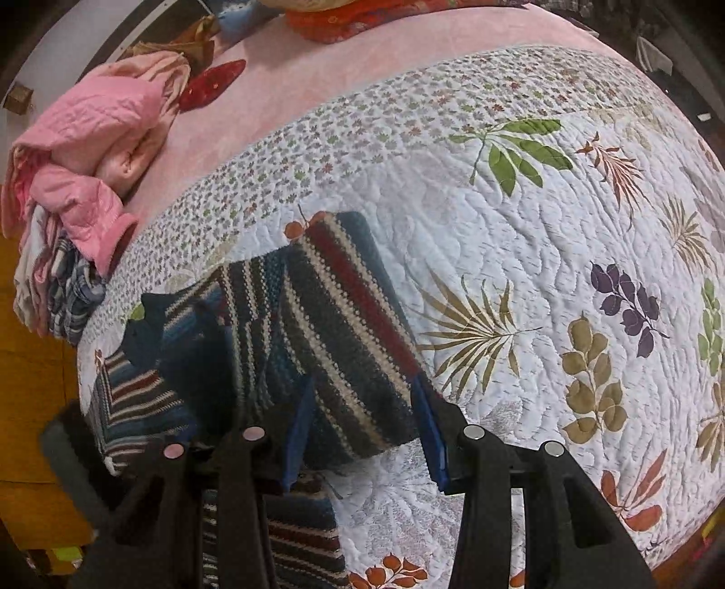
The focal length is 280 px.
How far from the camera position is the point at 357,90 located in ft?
0.905

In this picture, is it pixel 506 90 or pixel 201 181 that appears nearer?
pixel 506 90

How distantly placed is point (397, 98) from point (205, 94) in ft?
1.795

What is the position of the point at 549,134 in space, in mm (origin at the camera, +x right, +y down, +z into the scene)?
(178, -164, 179)

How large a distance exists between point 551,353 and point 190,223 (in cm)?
44.3

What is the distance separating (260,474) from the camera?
0.063 m

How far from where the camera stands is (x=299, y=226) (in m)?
0.254

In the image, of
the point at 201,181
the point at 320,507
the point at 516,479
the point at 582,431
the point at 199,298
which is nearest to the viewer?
the point at 516,479

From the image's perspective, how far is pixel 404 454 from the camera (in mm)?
182

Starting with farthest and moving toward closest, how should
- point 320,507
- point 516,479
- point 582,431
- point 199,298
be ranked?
point 199,298 > point 320,507 > point 582,431 > point 516,479

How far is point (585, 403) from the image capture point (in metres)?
0.140

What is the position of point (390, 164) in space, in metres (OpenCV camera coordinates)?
(0.026, -0.133, 0.232)

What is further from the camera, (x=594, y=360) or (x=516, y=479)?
(x=594, y=360)

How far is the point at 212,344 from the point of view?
248mm

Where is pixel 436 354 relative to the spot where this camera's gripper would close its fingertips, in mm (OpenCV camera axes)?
(51, -4, 59)

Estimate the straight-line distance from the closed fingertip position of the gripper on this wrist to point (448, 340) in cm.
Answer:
8.4

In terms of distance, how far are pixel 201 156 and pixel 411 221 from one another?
16.60 inches

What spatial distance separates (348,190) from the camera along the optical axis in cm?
24.3

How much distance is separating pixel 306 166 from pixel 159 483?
30.2 cm

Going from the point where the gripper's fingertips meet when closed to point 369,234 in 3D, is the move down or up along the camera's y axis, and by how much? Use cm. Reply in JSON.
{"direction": "up", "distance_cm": 9.8}

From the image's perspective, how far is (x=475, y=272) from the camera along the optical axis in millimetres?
188

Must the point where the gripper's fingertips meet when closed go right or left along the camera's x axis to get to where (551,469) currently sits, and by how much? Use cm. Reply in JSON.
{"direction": "right", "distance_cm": 5.3}

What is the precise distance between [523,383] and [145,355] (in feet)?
1.467

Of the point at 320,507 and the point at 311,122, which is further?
the point at 311,122

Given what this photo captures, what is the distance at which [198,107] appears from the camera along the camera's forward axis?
0.475 m

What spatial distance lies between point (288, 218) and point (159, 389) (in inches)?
10.83

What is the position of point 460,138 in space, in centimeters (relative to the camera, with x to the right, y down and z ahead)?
(9.1, -15.7, 21.1)
